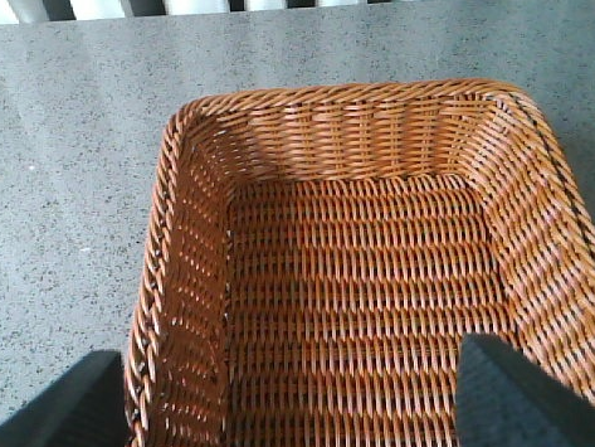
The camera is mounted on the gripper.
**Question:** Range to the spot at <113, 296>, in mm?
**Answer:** The depth is 399 mm.

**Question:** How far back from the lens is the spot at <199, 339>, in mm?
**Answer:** The spot at <199, 339> sits about 341 mm away.

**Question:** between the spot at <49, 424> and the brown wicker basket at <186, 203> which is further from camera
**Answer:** The brown wicker basket at <186, 203> is the more distant one.

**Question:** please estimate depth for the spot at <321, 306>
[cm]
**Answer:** Approximately 37.8 cm.

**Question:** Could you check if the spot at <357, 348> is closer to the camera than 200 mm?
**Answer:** No

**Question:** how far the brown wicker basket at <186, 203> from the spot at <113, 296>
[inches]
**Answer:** Estimated: 3.1 in.

